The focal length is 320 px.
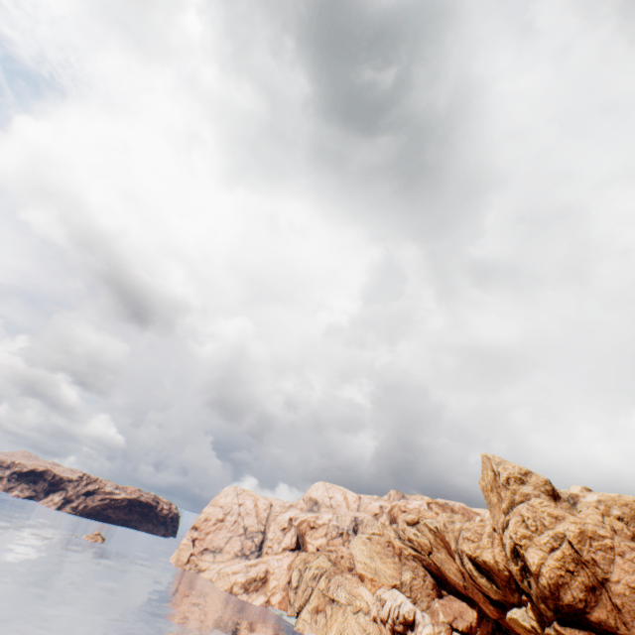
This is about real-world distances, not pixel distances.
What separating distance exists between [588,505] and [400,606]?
51212 mm

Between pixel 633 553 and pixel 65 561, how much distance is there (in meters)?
113

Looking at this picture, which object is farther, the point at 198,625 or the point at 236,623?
the point at 236,623

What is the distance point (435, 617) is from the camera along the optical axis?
72312 millimetres

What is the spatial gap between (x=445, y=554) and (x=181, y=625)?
60968 mm

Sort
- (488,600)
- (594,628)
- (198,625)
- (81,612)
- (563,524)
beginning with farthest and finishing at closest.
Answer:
(488,600), (198,625), (81,612), (563,524), (594,628)

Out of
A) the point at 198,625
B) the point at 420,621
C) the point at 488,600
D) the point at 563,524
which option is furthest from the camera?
the point at 420,621

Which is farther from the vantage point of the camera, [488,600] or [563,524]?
[488,600]

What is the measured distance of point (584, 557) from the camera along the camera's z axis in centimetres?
4531

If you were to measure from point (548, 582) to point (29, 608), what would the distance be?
7938 cm

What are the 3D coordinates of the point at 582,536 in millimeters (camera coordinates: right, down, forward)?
(38897, 32063, 46531)

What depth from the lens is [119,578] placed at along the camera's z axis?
7600 centimetres

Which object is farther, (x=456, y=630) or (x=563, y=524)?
(x=456, y=630)

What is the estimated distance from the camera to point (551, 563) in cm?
4675

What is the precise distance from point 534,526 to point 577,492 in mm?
17415

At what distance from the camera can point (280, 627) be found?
77250 mm

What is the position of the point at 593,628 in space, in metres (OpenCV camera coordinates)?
(37.42, 42.13, 43.00)

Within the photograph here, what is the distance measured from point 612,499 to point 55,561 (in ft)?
387

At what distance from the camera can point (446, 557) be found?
7869cm

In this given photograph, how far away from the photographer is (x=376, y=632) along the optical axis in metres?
77.8

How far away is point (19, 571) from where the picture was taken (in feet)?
205

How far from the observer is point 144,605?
213 ft

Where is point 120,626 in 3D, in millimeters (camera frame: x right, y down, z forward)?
(-33264, 52201, 53625)
